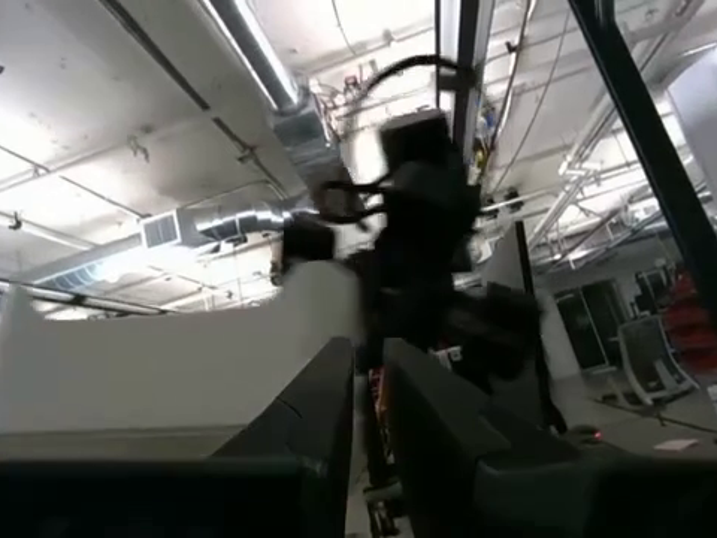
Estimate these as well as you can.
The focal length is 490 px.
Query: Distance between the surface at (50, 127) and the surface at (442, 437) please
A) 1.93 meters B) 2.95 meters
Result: B
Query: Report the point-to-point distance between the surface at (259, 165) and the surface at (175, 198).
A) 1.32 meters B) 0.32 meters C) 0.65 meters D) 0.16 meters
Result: C
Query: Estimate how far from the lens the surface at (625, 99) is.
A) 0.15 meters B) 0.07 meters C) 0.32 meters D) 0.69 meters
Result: D
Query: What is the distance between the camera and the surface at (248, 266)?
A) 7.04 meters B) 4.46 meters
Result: B
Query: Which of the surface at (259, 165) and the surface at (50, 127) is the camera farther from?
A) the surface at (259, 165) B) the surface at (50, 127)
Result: A
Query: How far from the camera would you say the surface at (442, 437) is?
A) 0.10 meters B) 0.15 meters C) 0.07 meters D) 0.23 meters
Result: C
